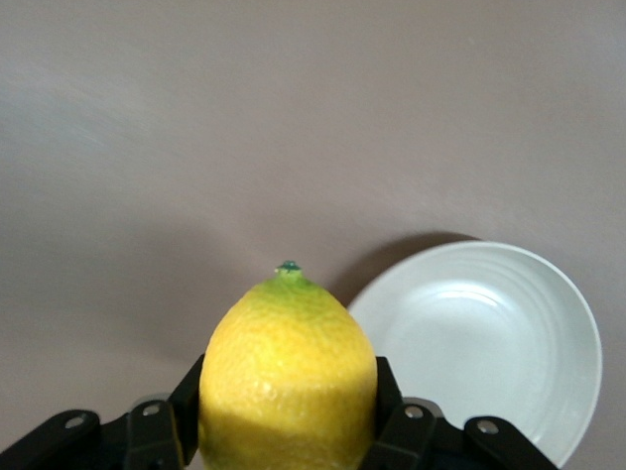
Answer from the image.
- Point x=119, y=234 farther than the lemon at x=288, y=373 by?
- 4.7in
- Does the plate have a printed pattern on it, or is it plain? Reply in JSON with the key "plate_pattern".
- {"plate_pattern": "plain"}
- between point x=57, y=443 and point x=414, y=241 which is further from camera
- Point x=414, y=241
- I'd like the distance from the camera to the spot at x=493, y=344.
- 10.0in
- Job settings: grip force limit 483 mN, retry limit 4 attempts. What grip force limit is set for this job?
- 483 mN
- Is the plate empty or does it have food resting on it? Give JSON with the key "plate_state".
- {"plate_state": "empty"}
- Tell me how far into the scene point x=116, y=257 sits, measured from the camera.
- 8.9in
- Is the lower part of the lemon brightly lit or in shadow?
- In shadow
